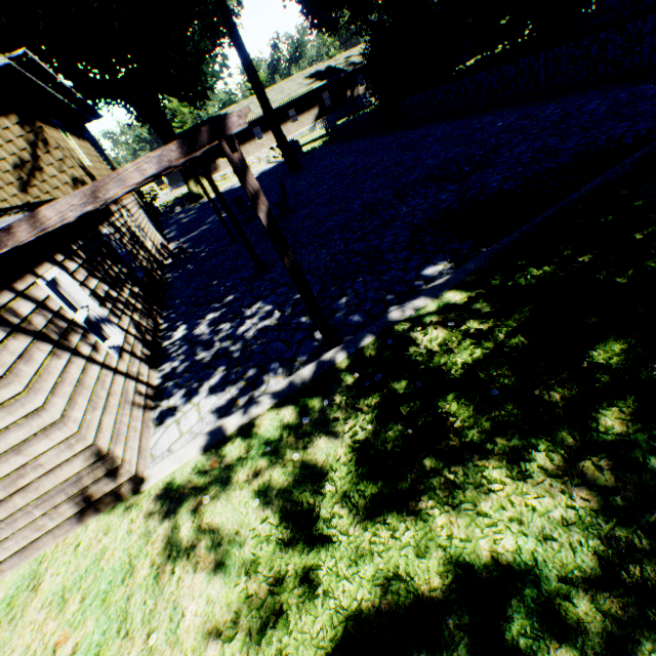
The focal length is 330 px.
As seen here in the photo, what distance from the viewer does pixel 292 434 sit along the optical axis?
402cm

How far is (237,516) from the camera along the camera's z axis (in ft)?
11.3

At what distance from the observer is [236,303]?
26.3 feet

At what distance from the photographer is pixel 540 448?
2.72 meters

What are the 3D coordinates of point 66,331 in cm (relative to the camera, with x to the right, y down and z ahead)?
(-374, 5, 468)

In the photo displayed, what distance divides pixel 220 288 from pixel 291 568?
25.5 feet

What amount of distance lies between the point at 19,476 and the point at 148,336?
13.8 feet

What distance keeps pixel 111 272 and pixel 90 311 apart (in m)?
2.19

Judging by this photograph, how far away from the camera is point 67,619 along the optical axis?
330 centimetres

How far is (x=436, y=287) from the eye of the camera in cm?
509

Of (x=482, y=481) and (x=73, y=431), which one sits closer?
(x=482, y=481)

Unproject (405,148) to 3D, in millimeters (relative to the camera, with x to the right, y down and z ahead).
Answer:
(3322, -7721, 14078)

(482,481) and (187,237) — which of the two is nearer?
(482,481)

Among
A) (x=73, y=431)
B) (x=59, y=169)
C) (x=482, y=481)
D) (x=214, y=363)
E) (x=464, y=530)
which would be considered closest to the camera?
(x=464, y=530)

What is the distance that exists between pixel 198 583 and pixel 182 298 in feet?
27.5

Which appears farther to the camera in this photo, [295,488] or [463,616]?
[295,488]

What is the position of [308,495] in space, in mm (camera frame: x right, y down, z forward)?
(-201, 1687, 3303)

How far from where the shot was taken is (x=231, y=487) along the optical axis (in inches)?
148

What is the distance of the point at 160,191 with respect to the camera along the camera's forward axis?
79.2 m

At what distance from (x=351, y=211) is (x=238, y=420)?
25.1ft

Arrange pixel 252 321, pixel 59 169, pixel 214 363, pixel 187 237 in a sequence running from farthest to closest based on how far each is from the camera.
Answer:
pixel 187 237, pixel 59 169, pixel 252 321, pixel 214 363

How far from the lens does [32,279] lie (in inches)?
184

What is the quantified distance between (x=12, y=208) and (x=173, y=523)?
4.56 m
